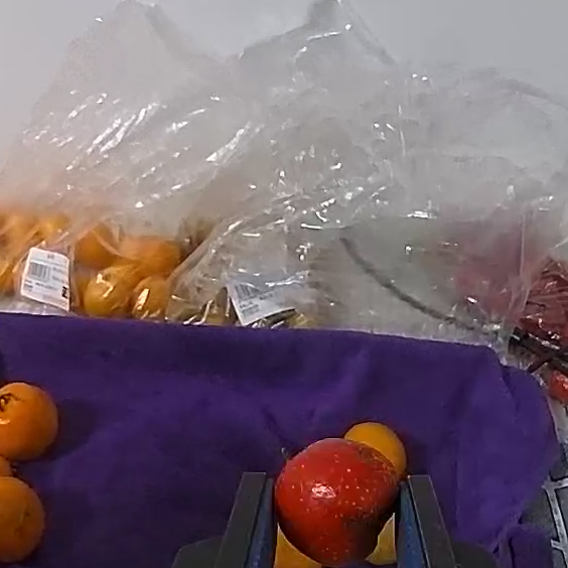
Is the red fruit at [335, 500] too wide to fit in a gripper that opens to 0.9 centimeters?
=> Yes
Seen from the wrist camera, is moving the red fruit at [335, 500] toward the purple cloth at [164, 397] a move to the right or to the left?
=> Left
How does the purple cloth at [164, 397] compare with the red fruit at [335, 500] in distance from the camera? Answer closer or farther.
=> Farther
